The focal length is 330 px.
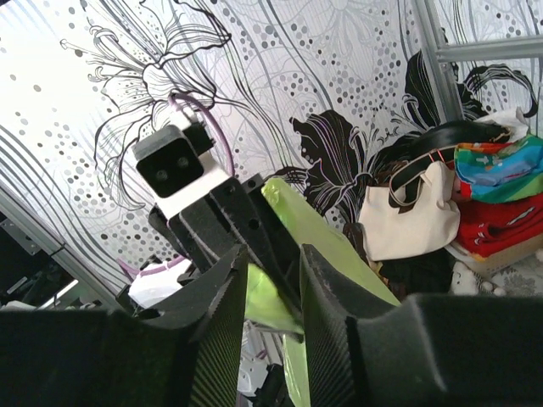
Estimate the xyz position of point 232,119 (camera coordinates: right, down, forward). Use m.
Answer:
(-0.098, -0.211, 0.790)

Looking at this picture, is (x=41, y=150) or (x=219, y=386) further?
(x=41, y=150)

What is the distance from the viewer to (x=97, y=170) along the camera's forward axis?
74.8cm

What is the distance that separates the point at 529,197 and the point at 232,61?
27.90 inches

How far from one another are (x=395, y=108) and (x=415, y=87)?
7.5 cm

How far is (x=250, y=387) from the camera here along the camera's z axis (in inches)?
26.76

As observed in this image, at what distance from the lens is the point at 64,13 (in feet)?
2.06

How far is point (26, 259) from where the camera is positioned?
87.4 cm

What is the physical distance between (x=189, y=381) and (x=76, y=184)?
2.680 feet

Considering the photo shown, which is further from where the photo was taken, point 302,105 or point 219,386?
point 302,105

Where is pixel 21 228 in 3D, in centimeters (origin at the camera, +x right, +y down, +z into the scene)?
(-56.7, 4.6, 73.4)

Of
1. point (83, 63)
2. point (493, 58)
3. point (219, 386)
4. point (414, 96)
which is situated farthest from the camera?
point (414, 96)

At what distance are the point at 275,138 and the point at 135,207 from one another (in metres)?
0.39

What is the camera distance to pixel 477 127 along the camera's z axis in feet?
2.52

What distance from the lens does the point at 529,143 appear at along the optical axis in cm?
72.3

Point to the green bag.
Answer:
(327, 242)

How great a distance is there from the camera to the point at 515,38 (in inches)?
25.56

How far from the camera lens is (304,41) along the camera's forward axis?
766 mm
